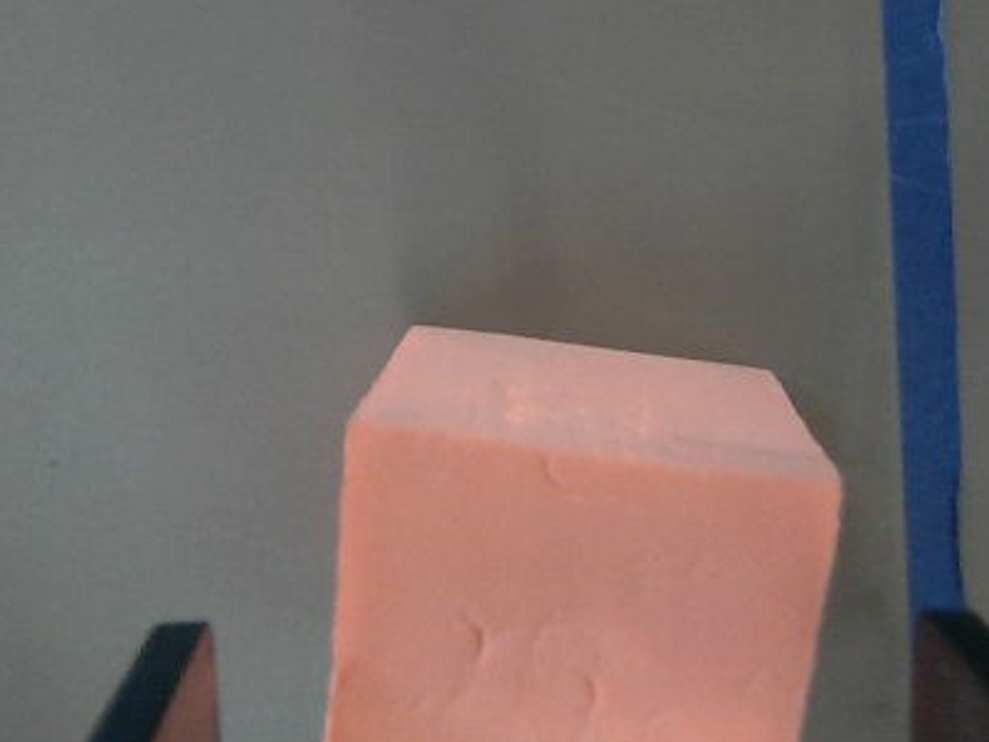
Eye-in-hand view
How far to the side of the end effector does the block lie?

right 0.003m

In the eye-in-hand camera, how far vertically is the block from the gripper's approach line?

up 0.023m

